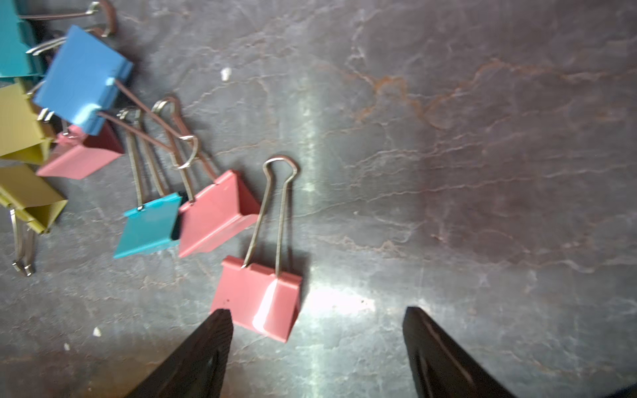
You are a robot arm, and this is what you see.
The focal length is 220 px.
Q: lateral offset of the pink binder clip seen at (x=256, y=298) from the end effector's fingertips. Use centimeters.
Left 3.6 centimetres.

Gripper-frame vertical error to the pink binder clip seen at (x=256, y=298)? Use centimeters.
Down 2.3 centimetres.

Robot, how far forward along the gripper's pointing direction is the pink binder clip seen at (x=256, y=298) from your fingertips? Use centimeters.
3.2 centimetres.

